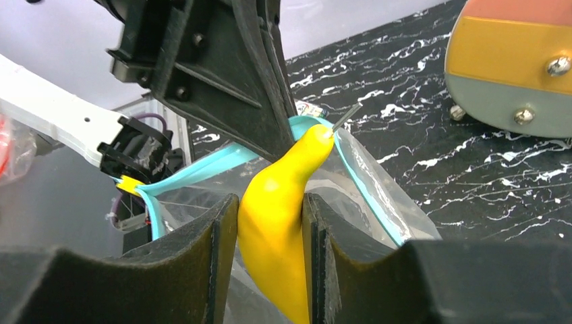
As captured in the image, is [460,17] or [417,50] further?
[417,50]

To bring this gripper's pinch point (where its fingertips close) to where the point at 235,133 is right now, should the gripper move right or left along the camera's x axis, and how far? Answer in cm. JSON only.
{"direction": "left", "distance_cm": 2.0}

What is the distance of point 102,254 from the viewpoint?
0.447 m

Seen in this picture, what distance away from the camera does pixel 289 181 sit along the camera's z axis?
0.129 m

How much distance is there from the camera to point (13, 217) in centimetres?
53.4

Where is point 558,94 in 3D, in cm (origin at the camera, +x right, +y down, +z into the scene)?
(32.4, -8.4, 34.5)

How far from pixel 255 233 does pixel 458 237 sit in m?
0.326

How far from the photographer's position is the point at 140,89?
0.672m

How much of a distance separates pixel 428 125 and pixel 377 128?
81 mm

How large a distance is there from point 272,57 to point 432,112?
42.2cm

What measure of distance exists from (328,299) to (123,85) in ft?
2.373

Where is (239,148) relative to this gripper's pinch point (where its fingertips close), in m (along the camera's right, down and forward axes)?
(-0.019, -0.027, 0.021)

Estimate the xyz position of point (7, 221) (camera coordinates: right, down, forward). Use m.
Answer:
(-0.510, 0.103, 0.531)

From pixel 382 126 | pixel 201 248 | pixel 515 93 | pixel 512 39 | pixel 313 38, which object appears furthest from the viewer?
pixel 313 38

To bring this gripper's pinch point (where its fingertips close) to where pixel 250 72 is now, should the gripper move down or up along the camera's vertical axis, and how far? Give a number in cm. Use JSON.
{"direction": "up", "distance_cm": 6.4}

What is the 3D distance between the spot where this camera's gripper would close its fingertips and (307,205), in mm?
32

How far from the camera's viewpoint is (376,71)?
57.9 cm

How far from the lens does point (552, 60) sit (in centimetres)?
32.1

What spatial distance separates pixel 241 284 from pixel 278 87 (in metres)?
0.301

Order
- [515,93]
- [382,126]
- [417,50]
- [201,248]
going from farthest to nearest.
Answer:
[417,50], [382,126], [515,93], [201,248]

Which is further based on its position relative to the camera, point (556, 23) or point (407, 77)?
point (407, 77)

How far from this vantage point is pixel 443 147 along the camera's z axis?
1.455ft

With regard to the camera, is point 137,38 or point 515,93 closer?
point 137,38

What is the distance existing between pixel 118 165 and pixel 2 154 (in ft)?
1.470

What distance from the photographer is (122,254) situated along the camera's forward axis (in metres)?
0.440

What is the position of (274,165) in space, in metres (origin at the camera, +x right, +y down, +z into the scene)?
(-0.005, 0.000, 0.134)

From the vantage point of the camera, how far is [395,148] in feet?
1.508
